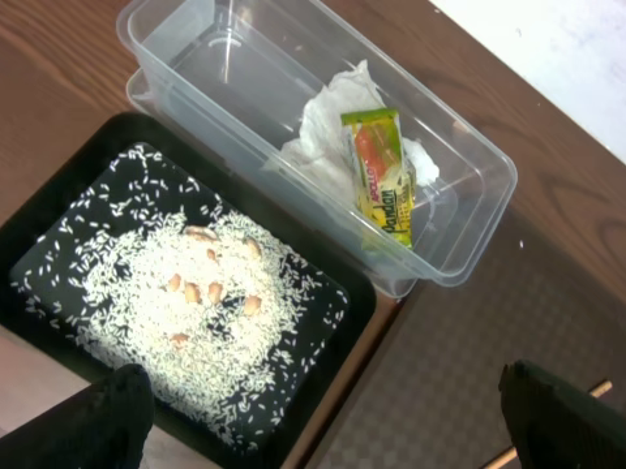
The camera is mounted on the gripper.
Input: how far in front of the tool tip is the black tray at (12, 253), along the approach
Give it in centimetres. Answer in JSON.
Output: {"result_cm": 21.8}
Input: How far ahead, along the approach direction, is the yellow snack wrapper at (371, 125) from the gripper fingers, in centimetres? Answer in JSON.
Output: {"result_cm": 32.4}
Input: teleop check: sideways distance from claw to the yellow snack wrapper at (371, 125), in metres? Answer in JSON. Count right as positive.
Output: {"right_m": 0.043}
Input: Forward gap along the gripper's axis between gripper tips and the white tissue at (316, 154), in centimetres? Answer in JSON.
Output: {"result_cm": 32.6}
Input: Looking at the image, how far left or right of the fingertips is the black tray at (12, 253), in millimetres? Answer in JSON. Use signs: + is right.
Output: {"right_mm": -245}
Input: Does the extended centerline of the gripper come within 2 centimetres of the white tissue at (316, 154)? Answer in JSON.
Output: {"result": false}
